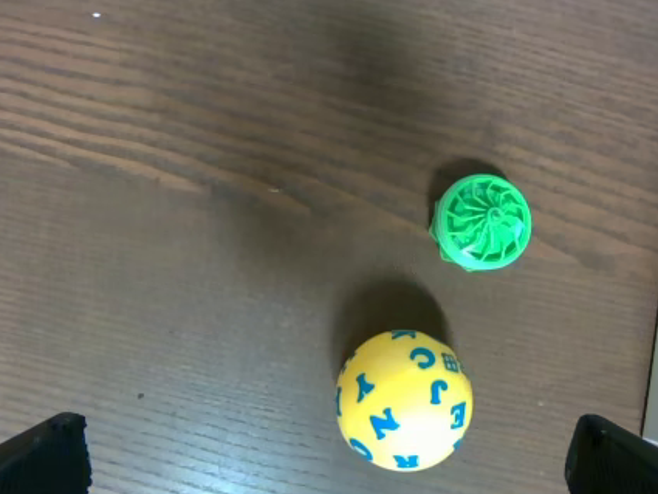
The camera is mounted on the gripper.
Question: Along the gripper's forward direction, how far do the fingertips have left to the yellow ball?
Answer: Around 0.102 m forward.

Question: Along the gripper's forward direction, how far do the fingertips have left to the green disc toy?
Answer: Around 0.175 m forward.

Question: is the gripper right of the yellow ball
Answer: no

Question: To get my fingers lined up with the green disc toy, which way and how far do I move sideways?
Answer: Something like 0.084 m right.

